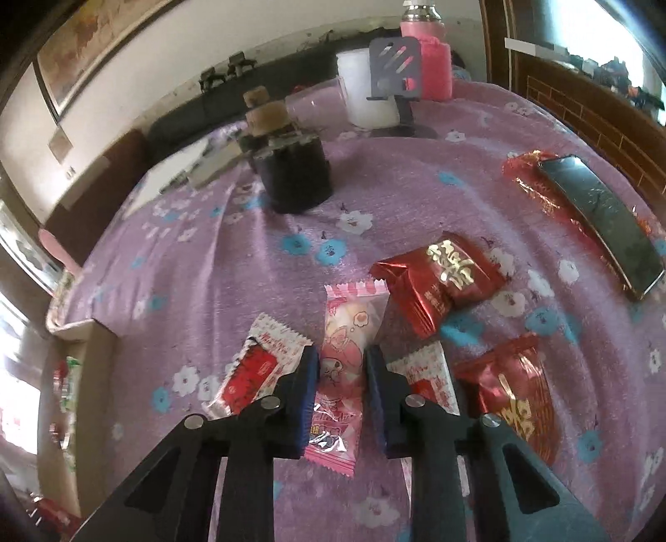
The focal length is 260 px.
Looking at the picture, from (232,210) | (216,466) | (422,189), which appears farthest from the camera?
(232,210)

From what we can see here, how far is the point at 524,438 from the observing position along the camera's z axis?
0.241 feet

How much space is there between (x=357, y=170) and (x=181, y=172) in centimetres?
35.2

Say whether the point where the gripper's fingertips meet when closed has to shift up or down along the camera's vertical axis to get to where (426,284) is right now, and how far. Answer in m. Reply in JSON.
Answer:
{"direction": "up", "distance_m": 0.038}

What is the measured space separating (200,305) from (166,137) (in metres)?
1.54

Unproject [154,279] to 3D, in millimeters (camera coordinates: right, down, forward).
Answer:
(-191, -8, 215)

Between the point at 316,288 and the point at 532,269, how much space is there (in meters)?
0.14

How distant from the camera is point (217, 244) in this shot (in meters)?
0.21

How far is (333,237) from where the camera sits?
180mm

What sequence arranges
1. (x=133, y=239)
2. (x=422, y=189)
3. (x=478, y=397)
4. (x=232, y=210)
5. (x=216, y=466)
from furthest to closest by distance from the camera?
(x=133, y=239) > (x=232, y=210) > (x=422, y=189) > (x=478, y=397) > (x=216, y=466)

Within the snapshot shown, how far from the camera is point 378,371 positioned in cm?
9.8

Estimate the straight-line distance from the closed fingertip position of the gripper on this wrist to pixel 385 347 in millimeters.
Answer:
23

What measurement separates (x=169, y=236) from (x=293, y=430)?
283mm

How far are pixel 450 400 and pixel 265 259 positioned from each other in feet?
0.50

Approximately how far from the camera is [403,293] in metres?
0.13

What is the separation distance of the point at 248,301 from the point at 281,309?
0.03 metres

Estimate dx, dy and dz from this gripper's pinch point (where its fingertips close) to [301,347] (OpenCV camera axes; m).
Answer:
(-0.022, -0.003, 0.011)

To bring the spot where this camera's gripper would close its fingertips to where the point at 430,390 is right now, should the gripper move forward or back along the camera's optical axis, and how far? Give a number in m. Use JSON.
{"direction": "back", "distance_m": 0.031}

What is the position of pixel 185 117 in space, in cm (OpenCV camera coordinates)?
(-85.6, -94.2, 100.3)

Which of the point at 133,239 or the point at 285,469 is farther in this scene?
the point at 133,239

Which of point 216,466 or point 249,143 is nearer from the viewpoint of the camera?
point 216,466

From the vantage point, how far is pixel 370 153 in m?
0.22

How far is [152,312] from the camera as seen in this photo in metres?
0.19

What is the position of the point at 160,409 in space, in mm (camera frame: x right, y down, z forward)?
(-130, 88, 136)

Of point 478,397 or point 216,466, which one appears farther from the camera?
point 478,397

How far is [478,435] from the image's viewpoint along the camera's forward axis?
0.06 m

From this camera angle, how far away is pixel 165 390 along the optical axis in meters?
0.14
